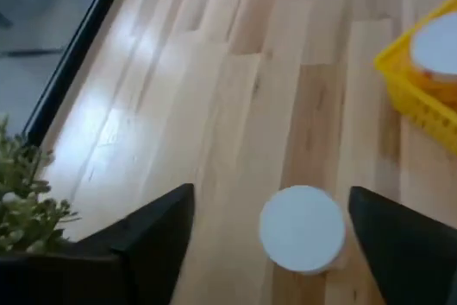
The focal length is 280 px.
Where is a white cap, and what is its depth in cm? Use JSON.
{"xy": [302, 228], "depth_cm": 14.4}
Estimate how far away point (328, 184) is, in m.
0.214
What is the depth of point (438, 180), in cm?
19.1
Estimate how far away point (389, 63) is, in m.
0.179
